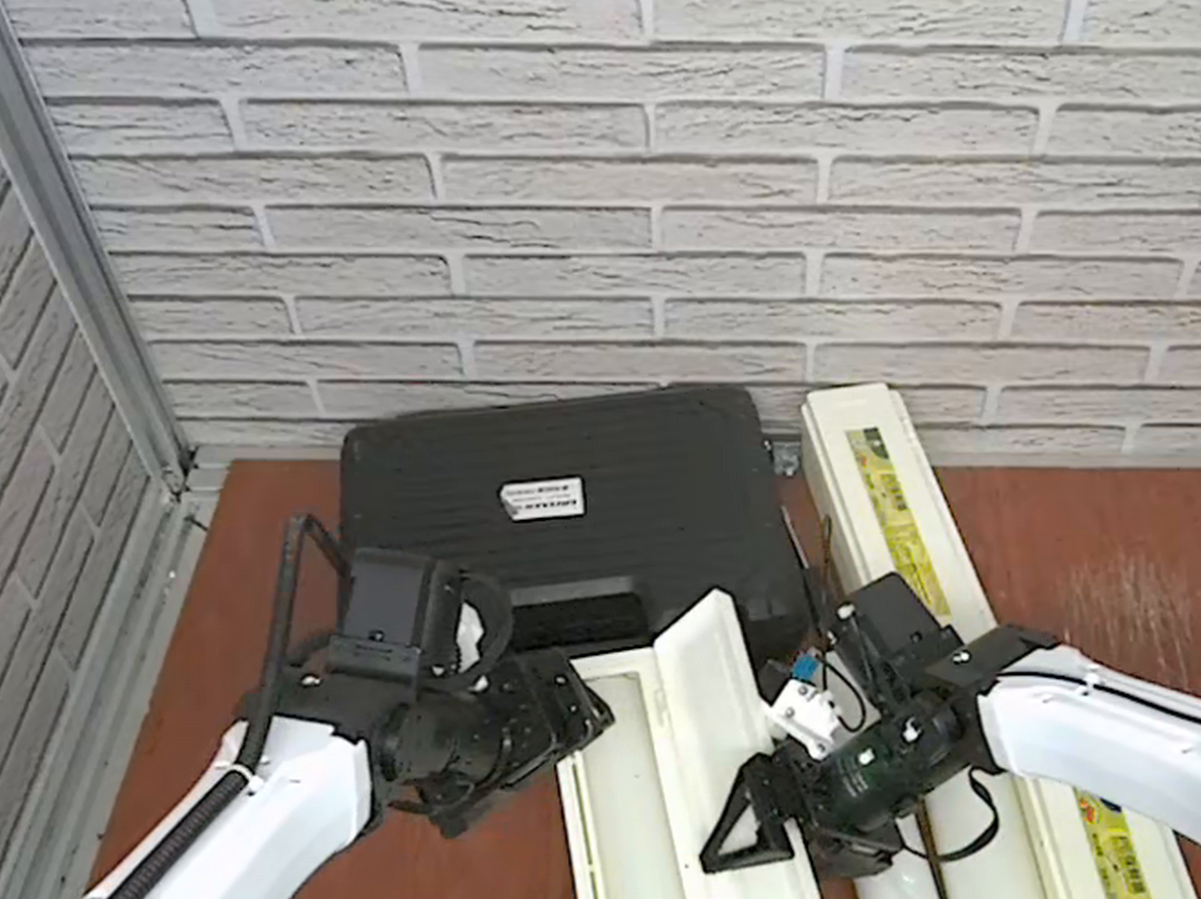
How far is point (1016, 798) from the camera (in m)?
0.950
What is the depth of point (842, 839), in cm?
84.0
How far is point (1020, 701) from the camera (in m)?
0.687
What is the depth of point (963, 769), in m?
0.743
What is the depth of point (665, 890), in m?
0.876
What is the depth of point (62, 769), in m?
1.079
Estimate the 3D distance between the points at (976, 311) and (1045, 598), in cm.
26.0
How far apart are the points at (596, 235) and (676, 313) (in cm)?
10.2
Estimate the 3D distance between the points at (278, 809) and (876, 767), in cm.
38.7
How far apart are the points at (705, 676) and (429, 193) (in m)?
0.456
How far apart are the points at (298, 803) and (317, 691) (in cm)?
9.1
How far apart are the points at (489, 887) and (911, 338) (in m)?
0.588
